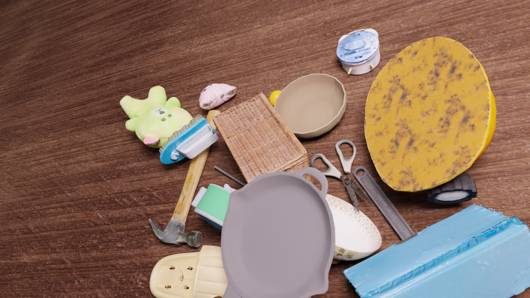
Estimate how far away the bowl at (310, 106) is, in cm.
78.7
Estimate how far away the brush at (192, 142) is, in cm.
83.5
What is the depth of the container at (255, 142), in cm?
73.0
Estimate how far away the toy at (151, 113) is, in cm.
93.5
